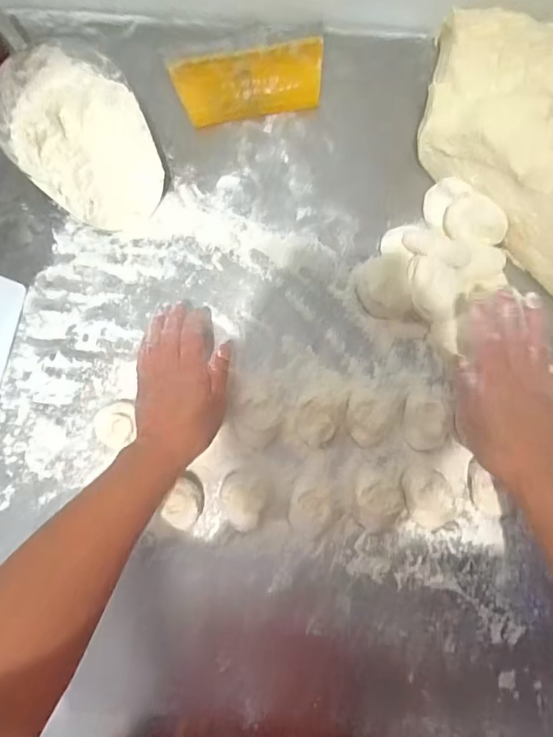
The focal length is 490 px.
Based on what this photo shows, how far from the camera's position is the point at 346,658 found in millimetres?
451

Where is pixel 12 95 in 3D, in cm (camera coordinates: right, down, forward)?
(-29.3, -30.4, 54.6)

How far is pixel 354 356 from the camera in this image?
0.515m

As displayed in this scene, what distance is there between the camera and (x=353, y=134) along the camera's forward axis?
567 mm

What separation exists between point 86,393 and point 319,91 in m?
0.434

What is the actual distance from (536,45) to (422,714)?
0.644 m

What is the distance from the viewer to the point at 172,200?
0.550 m

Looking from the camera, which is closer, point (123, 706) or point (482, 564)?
point (482, 564)

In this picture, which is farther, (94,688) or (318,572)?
(94,688)

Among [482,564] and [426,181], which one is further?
[426,181]

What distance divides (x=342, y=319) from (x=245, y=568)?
27.1 centimetres

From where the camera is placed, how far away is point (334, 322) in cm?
52.5

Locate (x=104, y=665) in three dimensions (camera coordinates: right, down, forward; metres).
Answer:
(-0.197, 0.340, 0.561)

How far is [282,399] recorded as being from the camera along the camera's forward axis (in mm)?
503

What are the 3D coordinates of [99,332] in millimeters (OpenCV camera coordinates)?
(-187, -38, 520)

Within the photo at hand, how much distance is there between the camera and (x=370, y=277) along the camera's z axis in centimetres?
51.1

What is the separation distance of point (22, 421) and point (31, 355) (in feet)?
0.228

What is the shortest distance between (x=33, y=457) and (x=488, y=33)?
25.03 inches

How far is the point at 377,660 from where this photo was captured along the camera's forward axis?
0.449m

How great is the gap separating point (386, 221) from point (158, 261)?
25.8 cm

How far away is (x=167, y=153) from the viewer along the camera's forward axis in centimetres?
56.6
